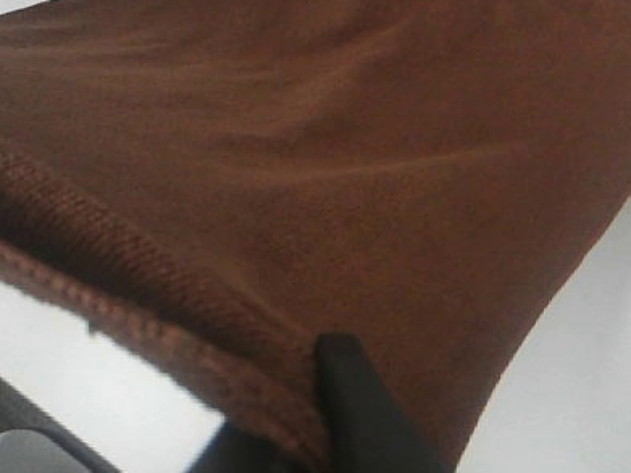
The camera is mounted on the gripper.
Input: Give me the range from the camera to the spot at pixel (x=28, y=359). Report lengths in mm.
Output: That's 502 mm.
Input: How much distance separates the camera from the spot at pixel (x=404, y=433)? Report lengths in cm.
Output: Approximately 9.1 cm.
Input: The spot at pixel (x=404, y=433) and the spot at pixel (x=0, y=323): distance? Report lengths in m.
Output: Straight line: 0.468 m.
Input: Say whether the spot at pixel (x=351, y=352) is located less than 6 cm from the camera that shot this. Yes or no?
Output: No
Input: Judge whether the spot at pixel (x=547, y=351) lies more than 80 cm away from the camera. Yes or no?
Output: No
